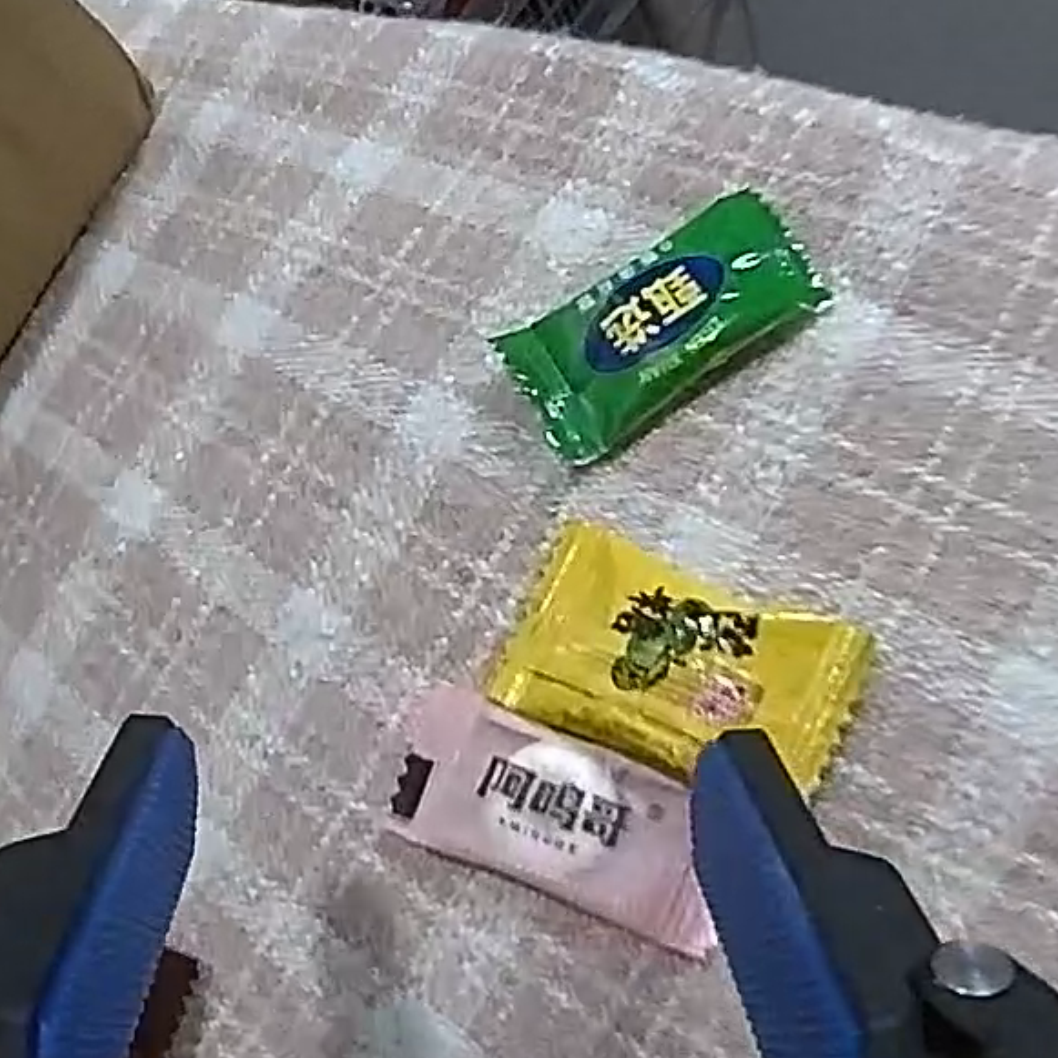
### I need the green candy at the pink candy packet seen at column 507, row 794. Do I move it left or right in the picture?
left

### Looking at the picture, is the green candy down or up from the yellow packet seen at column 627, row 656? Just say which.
up

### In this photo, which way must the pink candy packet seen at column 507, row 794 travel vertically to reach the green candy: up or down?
up

